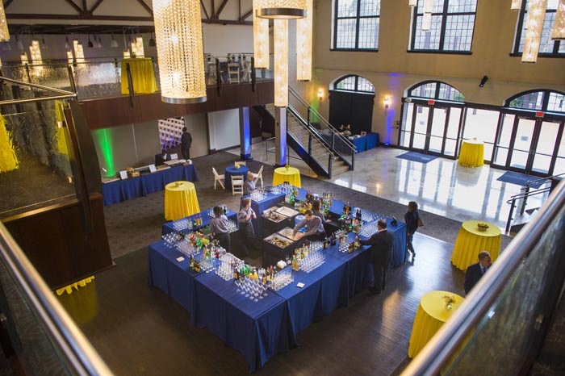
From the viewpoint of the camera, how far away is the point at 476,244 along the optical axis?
27.6ft

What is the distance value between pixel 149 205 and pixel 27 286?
11.9m

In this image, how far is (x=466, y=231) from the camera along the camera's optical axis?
28.1 feet

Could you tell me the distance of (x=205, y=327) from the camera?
279 inches

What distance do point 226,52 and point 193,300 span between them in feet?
45.6

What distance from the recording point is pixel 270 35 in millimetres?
19641

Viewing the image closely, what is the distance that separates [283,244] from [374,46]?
14540 mm

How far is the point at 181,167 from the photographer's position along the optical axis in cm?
1412

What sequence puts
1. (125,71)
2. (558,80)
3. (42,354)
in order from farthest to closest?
1. (558,80)
2. (125,71)
3. (42,354)

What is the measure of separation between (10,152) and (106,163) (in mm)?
10807

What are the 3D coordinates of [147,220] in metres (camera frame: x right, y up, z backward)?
(-3.95, -0.95, -11.48)

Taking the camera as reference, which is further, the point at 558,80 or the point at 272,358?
the point at 558,80

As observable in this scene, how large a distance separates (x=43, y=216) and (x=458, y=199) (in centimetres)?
1211

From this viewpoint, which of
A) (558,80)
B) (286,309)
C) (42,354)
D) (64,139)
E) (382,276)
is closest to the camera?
(42,354)

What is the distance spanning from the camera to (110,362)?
6.31 meters

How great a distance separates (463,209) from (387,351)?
714cm

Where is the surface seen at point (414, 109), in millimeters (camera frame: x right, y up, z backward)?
(6283, 3747, -18719)

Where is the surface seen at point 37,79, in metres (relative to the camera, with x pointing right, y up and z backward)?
(-6.58, 2.92, -10.56)

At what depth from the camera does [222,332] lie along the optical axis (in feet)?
21.9

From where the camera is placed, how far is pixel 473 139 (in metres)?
16.8

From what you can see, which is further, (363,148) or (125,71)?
(363,148)

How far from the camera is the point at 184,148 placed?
15.8 meters

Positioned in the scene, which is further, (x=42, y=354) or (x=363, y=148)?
(x=363, y=148)
